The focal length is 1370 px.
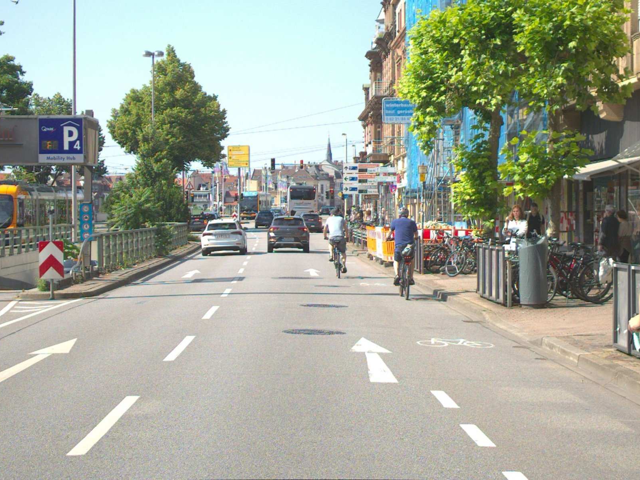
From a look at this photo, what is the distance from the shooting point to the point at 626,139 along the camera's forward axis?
3308 centimetres

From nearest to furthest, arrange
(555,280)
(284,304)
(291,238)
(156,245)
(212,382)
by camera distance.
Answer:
(212,382) < (555,280) < (284,304) < (156,245) < (291,238)

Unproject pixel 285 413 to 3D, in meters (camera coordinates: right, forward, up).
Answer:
(-0.27, 10.87, -1.36)

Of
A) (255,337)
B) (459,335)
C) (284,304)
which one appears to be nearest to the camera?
(255,337)

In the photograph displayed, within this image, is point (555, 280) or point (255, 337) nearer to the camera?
point (255, 337)

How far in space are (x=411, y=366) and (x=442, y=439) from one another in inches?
189

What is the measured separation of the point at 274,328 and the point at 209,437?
9193mm

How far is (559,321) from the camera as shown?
20.1 meters

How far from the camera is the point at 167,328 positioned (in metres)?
19.2

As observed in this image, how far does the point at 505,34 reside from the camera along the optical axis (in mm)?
25514

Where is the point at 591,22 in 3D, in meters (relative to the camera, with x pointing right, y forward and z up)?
(4.76, 24.05, 3.78)

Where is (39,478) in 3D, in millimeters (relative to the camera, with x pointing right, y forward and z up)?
(-1698, 8282, -1433)

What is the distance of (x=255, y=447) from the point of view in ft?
30.2

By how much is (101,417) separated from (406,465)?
3.03 metres

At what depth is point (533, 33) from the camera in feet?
81.0

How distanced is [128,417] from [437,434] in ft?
7.95

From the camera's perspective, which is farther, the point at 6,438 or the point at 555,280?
the point at 555,280

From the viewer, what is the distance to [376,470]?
851cm

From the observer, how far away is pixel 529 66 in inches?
1076

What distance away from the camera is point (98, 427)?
10150 mm

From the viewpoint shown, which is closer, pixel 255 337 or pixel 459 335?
pixel 255 337

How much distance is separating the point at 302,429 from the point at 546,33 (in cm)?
1563

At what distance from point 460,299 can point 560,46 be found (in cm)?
511
